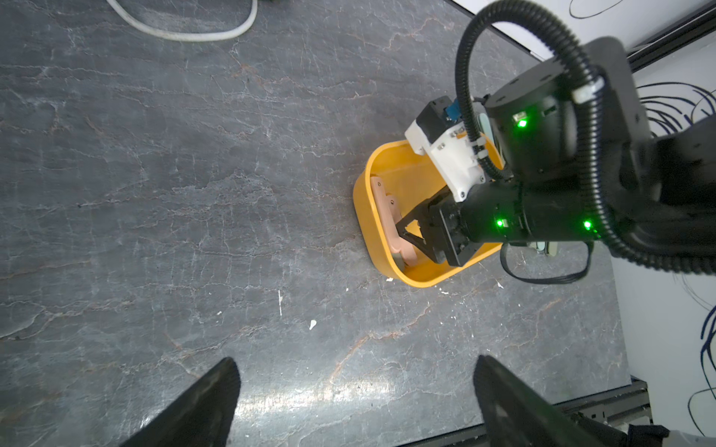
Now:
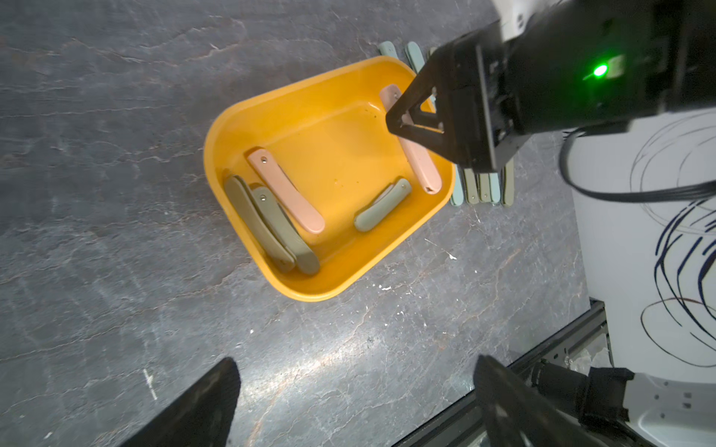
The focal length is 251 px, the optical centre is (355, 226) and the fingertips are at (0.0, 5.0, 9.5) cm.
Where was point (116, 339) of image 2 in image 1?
[268, 262]
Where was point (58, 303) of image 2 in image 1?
[244, 227]
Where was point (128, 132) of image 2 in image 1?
[302, 133]
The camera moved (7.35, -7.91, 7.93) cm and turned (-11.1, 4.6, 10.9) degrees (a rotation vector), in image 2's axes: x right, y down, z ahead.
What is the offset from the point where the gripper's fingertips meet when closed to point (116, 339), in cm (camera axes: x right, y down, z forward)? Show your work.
In image 1: (268, 262)
Lens distortion: small
Corrected for the turn = (268, 262) rotated by (11.1, -4.6, -10.9) degrees = (250, 232)
Parallax in x = 250 - 116 = 134 px
Pixels from centre = 250 - 355 = -105 px
Depth = (focal length * move right - pixels from centre * move ahead) / parallax = (251 * 7.35 - (-105) * 7.93) / 134 = (1844.85 - (-832.65)) / 134 = 2677.5 / 134 = 20.0 cm
Right of the camera ≈ -19.1 cm
Down from the camera ≈ 8.4 cm
Offset = (right, down, depth) - fingertips = (-19.1, 8.4, 20.0) - (0.0, 5.0, 9.5) = (-19.1, 3.4, 10.5) cm
Between the fingers? no
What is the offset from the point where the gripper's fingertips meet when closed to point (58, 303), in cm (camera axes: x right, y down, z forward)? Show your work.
In image 1: (244, 227)
Lens distortion: small
Corrected for the turn = (244, 227) rotated by (11.1, -4.6, -10.9) degrees = (215, 201)
Parallax in x = 215 - 58 = 157 px
Pixels from centre = 215 - 355 = -140 px
Depth = (focal length * move right - pixels from centre * move ahead) / parallax = (251 * 7.35 - (-140) * 7.93) / 157 = (1844.85 - (-1110.2)) / 157 = 2955.05 / 157 = 18.8 cm
Right of the camera ≈ -22.4 cm
Down from the camera ≈ 5.5 cm
Offset = (right, down, depth) - fingertips = (-22.4, 5.5, 18.8) - (0.0, 5.0, 9.5) = (-22.4, 0.5, 9.3) cm
Between the fingers? no
